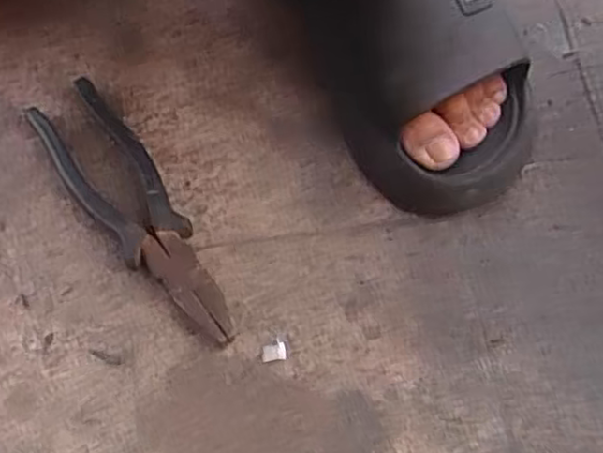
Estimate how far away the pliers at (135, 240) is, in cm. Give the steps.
Edge pixels: (74, 87), (233, 329)
Real span across the view ≈ 17.6 cm
Apparent span = √((233 - 74)² + (329 - 87)²) = 290 px
Focal length ≈ 700 px
Distance from the camera = focal length × real span / apparent span = 700 × 17.6 / 290 = 42.5 cm
